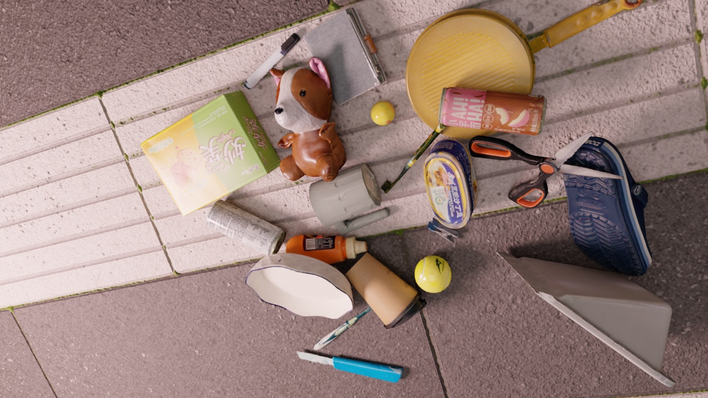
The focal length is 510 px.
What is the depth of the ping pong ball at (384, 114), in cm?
84.5
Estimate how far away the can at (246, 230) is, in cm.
97.3
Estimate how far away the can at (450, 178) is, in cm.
83.4
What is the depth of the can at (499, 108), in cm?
74.4
